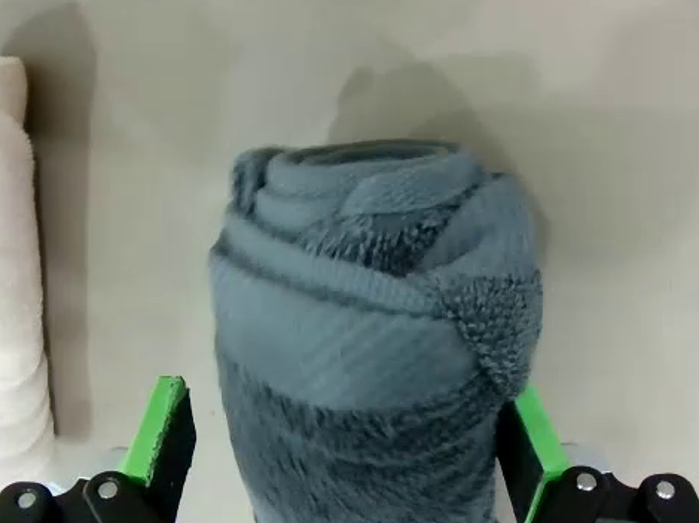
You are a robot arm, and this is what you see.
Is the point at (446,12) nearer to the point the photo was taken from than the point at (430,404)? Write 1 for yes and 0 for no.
0
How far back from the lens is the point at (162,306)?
0.201m.
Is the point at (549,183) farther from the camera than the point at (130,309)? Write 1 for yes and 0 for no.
0
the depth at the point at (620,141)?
0.134m.
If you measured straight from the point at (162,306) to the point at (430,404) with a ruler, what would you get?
0.137m.
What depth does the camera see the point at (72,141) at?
0.188m.
